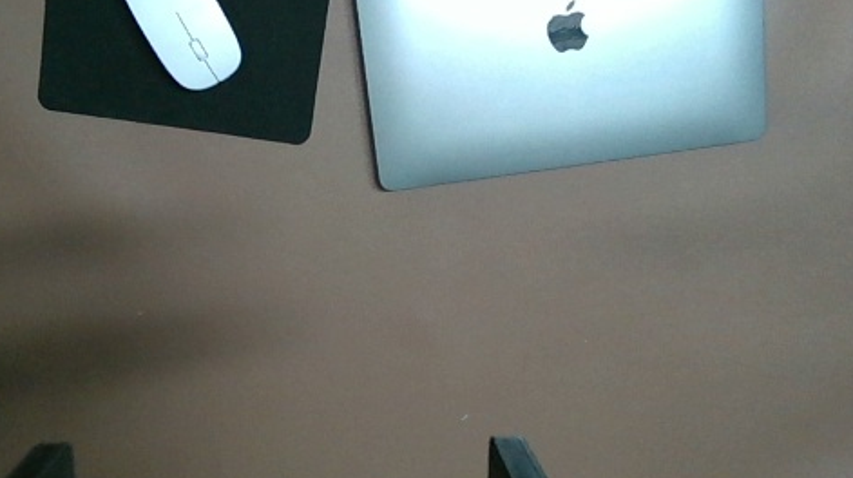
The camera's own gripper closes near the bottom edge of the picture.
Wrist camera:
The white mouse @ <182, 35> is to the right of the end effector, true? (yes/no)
No.
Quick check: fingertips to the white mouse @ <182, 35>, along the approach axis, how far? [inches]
Around 13.7 inches.
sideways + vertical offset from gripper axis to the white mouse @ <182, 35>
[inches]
Left by 3.7 inches, then up by 5.6 inches.
